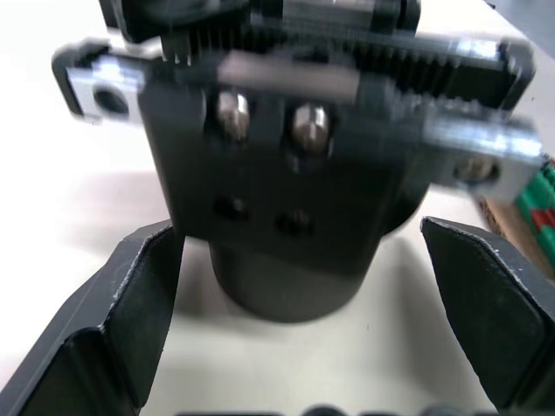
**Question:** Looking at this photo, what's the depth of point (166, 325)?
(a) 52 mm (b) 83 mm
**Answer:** (b) 83 mm

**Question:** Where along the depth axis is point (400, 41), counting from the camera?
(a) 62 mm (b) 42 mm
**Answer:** (a) 62 mm

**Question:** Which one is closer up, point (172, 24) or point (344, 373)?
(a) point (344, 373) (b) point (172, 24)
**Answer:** (b) point (172, 24)

